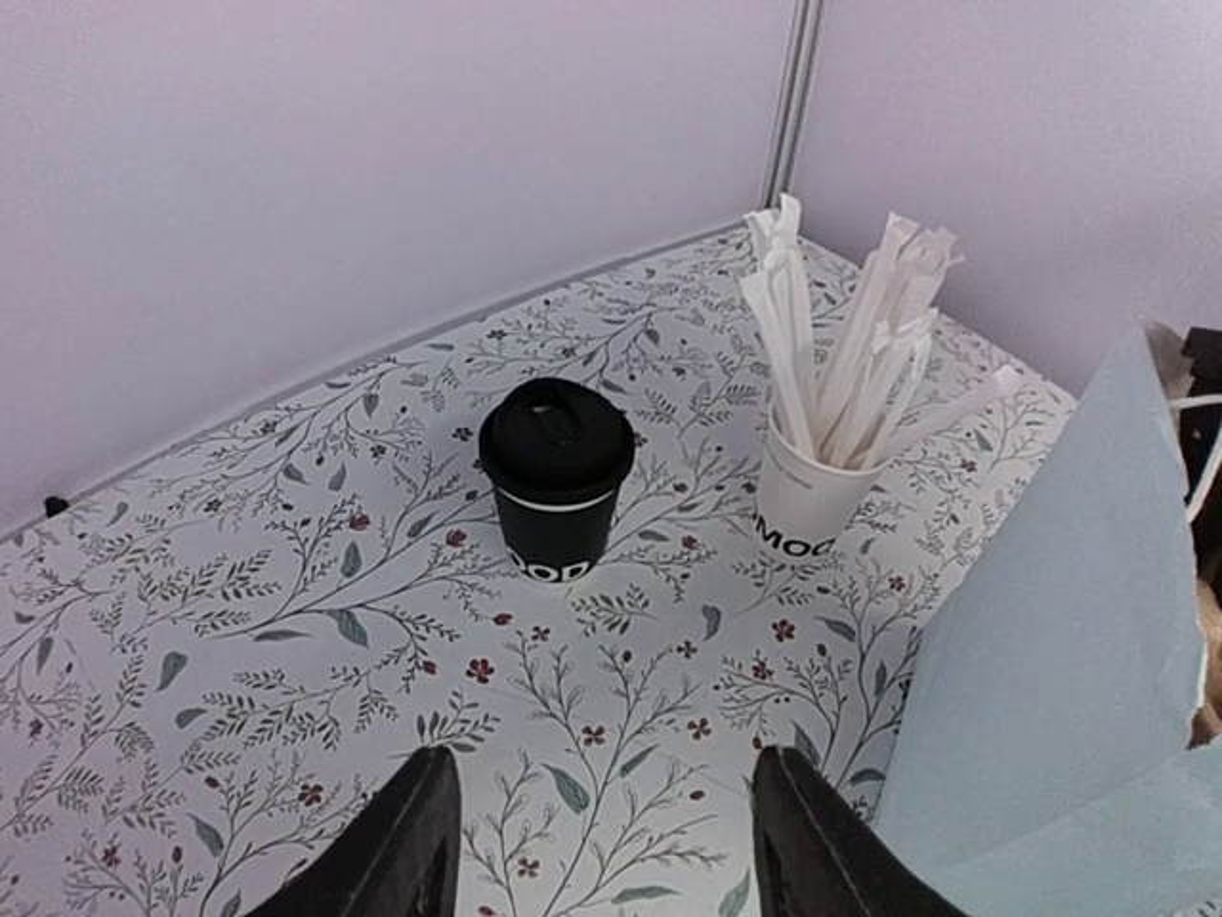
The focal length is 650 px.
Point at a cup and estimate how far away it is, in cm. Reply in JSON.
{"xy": [558, 447], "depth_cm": 34.9}
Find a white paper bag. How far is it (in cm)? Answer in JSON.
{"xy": [1045, 791], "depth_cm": 13.9}
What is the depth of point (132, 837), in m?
0.260
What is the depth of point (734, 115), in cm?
77.5
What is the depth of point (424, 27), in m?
0.453
